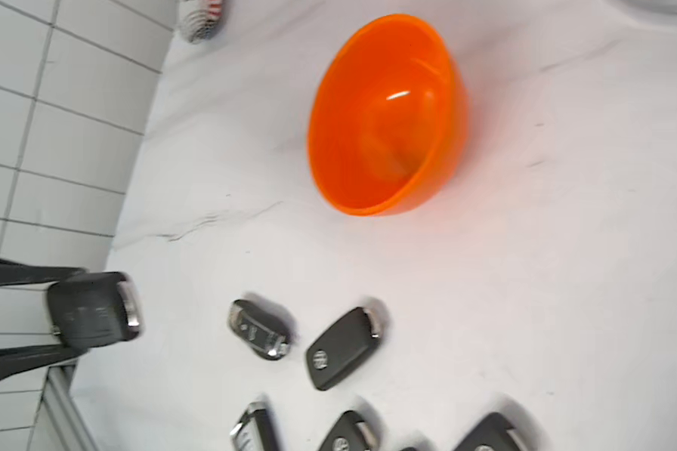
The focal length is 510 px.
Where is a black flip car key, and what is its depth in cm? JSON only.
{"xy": [346, 343], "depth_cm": 34.9}
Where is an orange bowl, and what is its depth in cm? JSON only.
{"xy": [386, 122], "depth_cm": 34.3}
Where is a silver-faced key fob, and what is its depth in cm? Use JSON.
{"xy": [255, 443], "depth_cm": 40.0}
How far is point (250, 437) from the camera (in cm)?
40.4
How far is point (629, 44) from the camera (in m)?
0.27
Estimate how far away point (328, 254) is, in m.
0.39
